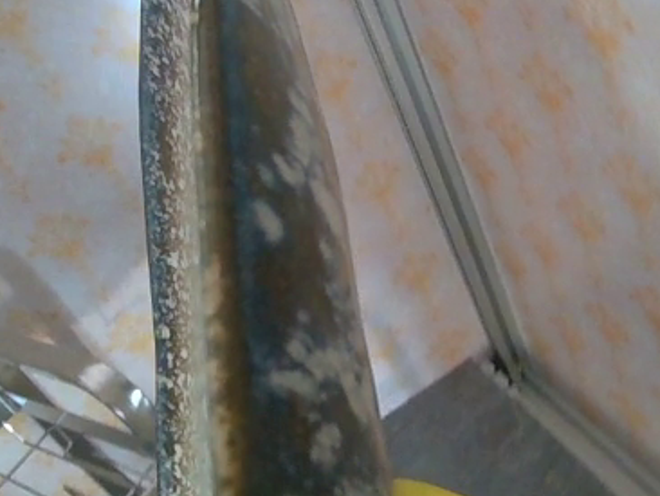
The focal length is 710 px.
What's the depth to point column 417, row 477? [centimetres] Round it.
Maybe 77 cm.

Which is nearer in depth, point column 240, row 192 or point column 363, row 71?
Point column 240, row 192, it seems.

From this vantage point, how far off is point column 383, row 42? [centimetres] Round it.
Depth: 65 cm.

Estimate how far from the lens point column 224, row 123 is. [centimetres] Round it.
Maybe 7 cm.

